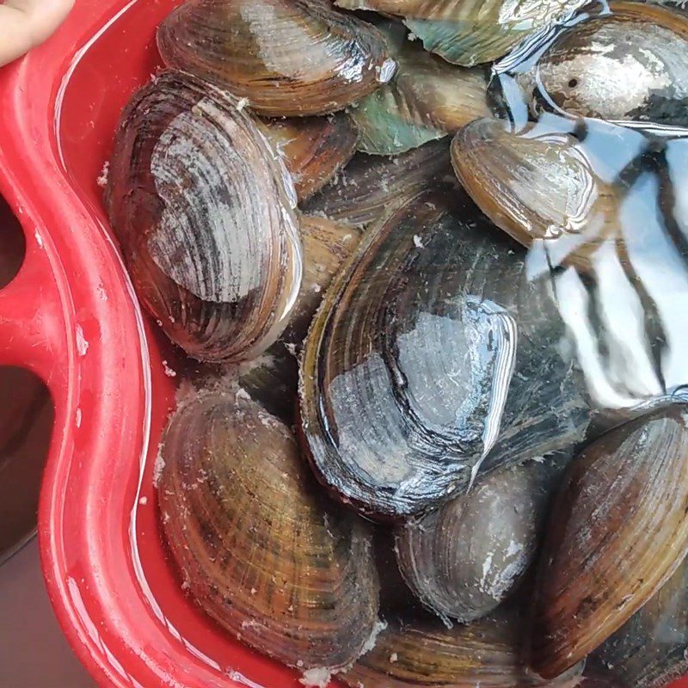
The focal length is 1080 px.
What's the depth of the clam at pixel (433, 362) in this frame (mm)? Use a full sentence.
The camera is separated from the clam at pixel (433, 362) by 384 mm.

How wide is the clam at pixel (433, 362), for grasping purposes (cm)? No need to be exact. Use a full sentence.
The clam at pixel (433, 362) is approximately 11 cm in width.

